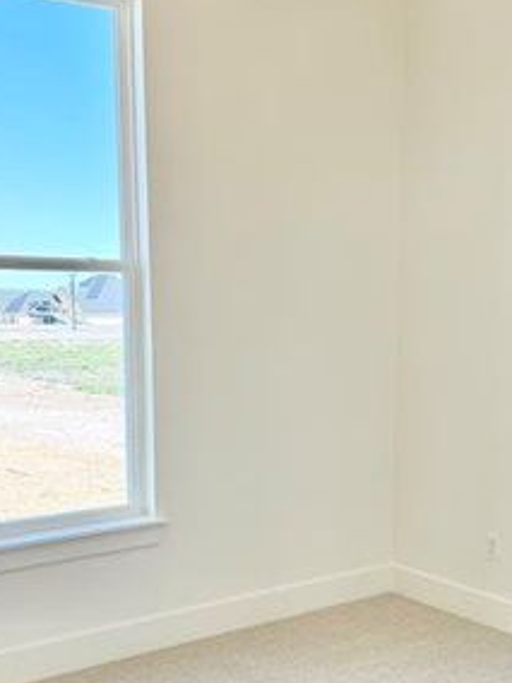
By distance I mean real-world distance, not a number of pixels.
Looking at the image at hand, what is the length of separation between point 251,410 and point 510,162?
1475 mm

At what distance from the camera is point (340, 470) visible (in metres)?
4.23

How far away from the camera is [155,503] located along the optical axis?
3.71m

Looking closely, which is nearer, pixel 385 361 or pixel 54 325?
pixel 54 325

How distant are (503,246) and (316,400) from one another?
1035 mm

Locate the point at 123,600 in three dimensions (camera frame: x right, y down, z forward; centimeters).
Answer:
(-52, 102, 362)

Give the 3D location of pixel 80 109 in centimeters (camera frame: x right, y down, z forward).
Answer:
(-65, -85, 359)

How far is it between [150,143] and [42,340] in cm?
86

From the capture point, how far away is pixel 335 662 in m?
3.50

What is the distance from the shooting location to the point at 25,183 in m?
3.46

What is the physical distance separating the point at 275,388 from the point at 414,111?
1.42m

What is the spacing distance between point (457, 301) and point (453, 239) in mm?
274

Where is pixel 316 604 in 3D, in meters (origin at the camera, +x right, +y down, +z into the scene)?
(0.27, 1.19, 4.13)

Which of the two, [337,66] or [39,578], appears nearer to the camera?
[39,578]

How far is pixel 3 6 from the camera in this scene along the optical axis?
343 cm

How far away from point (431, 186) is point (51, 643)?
2.51 meters

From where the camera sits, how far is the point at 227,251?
386cm

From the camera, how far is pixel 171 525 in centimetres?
373

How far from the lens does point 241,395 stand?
12.8 feet

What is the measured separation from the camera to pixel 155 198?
367cm

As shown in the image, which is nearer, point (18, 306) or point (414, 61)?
point (18, 306)
